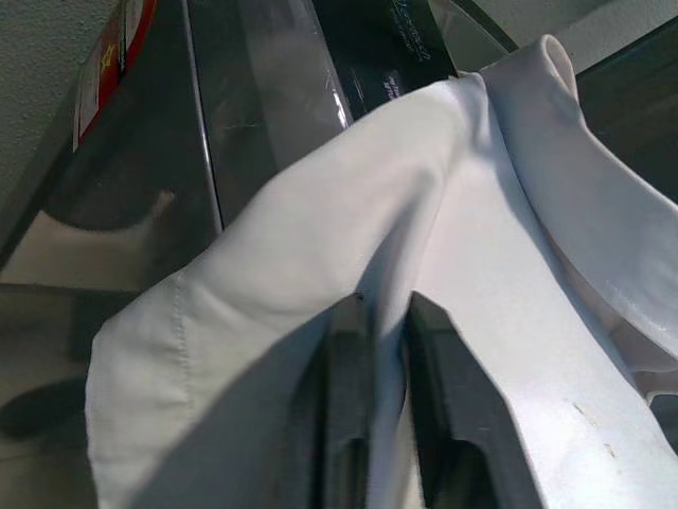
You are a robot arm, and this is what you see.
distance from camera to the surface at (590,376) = 135mm
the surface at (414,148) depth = 124mm
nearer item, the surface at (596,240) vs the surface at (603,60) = The surface at (596,240)
